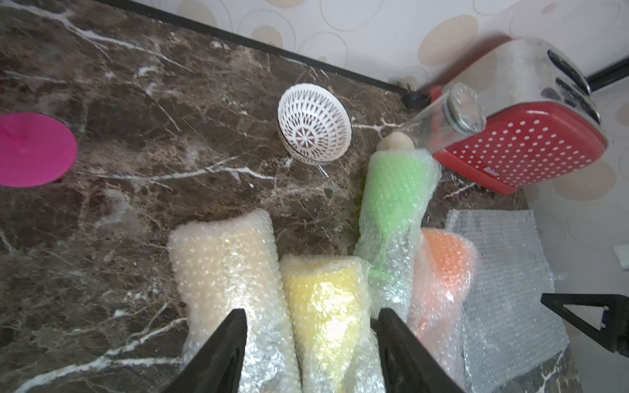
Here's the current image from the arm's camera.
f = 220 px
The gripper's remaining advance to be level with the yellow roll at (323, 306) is 8.3cm.
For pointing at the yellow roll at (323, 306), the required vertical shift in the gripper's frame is down.
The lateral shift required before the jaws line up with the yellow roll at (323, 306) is 1.1cm right.
